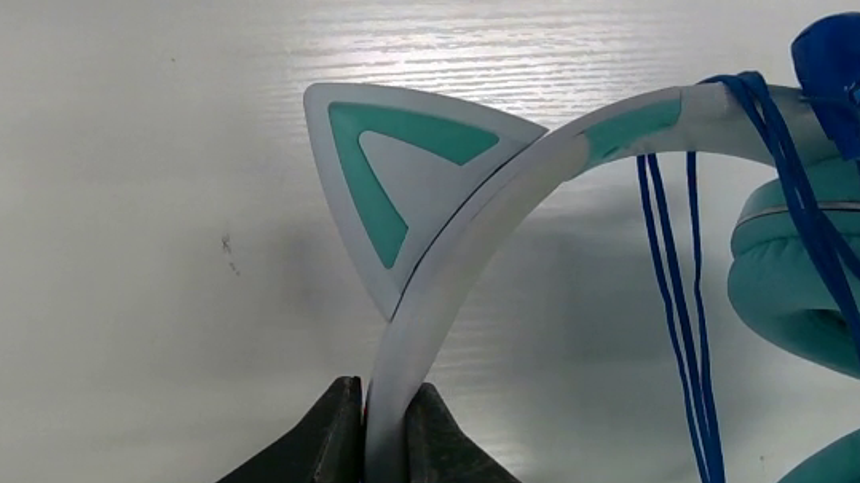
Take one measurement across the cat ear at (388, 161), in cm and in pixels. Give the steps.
Physical size ≈ 4.1 cm
Edge pixels: (306, 94), (453, 214)
Size in pixels = √((453 - 306)² + (214 - 94)²) = 190 px
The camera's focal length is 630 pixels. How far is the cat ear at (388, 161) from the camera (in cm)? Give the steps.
Depth = focal length · physical size / size in pixels = 630 · 4.1 / 190 = 13.6 cm
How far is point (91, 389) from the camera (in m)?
0.195
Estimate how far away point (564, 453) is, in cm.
22.4
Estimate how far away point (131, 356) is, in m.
0.196
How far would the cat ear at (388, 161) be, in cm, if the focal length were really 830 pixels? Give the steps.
Depth = focal length · physical size / size in pixels = 830 · 4.1 / 190 = 17.9 cm
